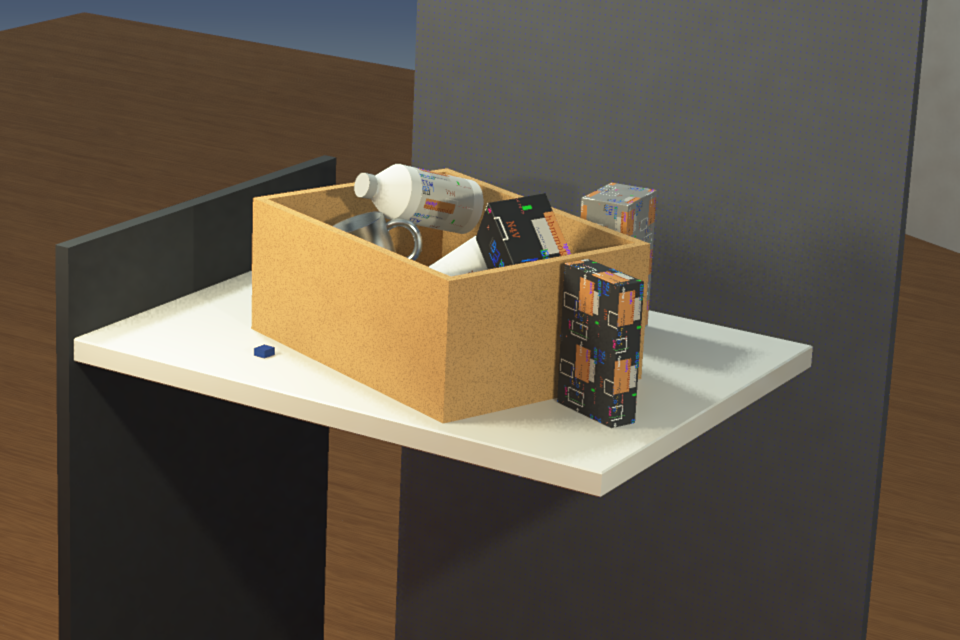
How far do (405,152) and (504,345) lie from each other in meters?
4.587

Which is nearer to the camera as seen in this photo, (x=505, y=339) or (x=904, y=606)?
(x=505, y=339)

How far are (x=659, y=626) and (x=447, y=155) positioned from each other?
756 mm

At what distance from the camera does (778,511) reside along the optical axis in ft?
11.939

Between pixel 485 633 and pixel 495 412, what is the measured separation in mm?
1040

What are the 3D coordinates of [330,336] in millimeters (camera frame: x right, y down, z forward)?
(-179, 20, 3105)

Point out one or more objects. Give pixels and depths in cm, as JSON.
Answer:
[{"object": "bottle", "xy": [424, 197], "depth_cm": 318.0}]

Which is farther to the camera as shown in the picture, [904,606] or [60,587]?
[904,606]

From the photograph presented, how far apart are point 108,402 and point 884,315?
104.0 cm

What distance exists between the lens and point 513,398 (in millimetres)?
3005

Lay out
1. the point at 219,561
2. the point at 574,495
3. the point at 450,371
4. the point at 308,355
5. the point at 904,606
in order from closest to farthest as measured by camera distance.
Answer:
the point at 450,371
the point at 308,355
the point at 219,561
the point at 574,495
the point at 904,606

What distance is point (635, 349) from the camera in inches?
115.92

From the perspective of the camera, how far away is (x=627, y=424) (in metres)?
2.969

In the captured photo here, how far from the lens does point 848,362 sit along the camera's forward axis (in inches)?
138.77

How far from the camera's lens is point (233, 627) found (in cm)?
361.6

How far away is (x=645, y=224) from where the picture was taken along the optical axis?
325.6 centimetres

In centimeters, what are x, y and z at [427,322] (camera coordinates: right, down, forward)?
(-6.0, 0.3, 294.1)

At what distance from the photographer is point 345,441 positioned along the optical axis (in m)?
5.246
